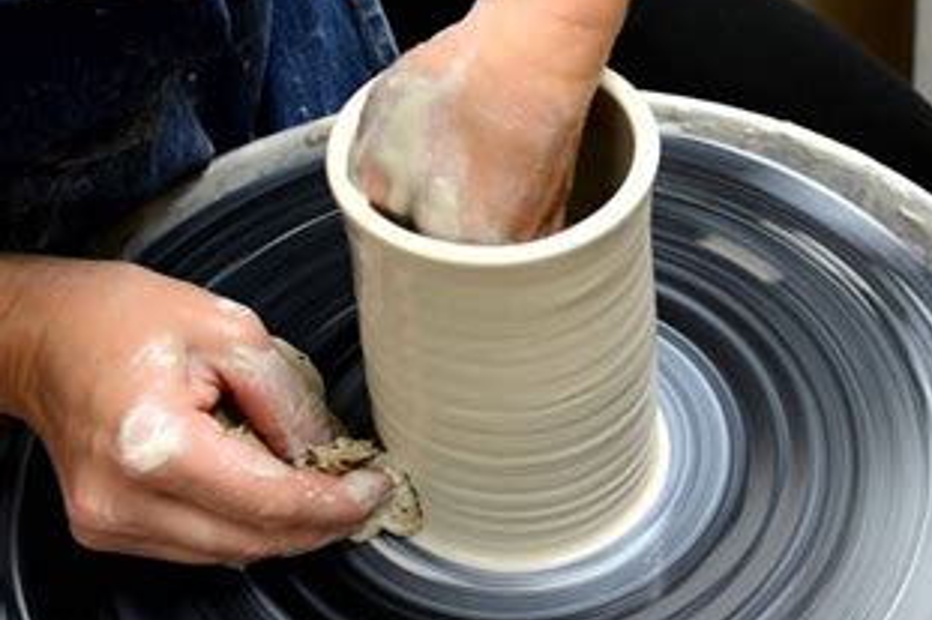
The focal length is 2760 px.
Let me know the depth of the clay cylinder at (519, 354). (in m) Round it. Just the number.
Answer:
0.89
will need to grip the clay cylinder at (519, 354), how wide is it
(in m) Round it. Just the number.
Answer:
0.09
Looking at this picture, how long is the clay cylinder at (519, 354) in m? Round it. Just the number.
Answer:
0.17
